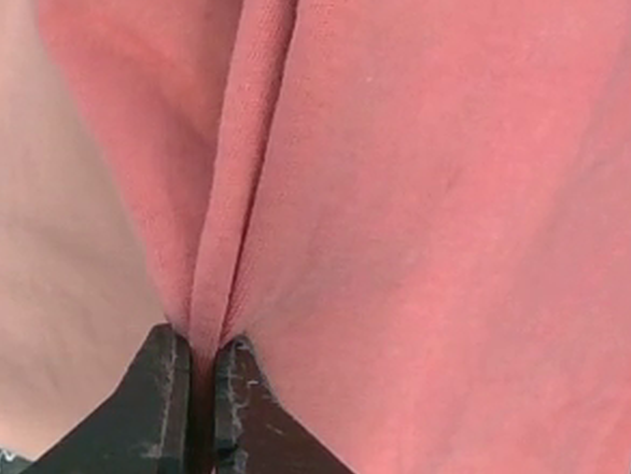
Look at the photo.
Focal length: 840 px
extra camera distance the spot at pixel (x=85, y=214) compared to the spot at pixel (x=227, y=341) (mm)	167
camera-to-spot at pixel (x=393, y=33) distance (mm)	179
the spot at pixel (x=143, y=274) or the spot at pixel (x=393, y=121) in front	spot at pixel (x=393, y=121)
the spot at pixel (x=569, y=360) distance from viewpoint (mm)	310
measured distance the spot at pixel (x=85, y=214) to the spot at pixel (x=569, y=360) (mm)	183
